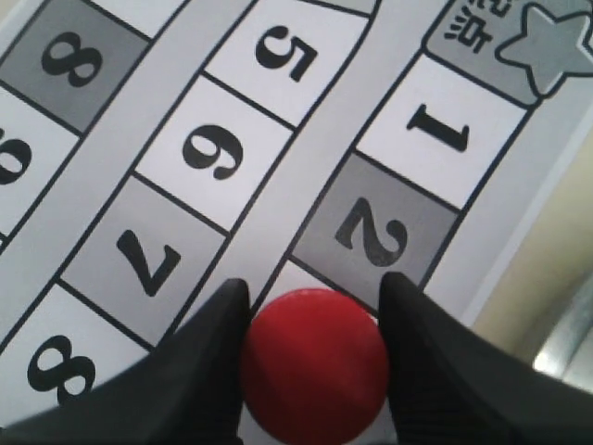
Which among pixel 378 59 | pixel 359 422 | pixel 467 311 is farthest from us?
pixel 378 59

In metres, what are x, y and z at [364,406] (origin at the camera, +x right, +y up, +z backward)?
(0.015, -0.044, -0.101)

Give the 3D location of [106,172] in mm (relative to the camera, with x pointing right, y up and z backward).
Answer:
(-69, 11, -168)

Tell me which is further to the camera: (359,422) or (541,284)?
(541,284)

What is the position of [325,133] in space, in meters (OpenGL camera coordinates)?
(0.011, 0.026, -0.168)

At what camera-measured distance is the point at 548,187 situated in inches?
6.31

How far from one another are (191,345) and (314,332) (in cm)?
3.2

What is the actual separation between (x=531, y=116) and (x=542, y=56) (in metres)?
0.03

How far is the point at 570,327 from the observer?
0.366 feet

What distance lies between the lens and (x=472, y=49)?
172mm

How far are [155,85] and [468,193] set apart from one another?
0.399 feet

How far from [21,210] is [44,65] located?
57mm

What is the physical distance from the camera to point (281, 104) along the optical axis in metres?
0.17

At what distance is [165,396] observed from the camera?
0.212 ft

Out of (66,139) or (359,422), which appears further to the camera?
(66,139)

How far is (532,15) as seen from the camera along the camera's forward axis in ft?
0.57

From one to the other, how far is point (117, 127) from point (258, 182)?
5.7 centimetres

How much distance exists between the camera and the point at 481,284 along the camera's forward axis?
154 millimetres

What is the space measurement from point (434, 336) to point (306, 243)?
8.0 cm

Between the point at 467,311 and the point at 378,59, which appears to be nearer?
the point at 467,311

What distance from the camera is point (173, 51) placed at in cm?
17.7

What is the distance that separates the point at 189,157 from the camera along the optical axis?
6.62 inches

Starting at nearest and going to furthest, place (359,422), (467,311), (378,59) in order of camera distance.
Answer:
(359,422) < (467,311) < (378,59)
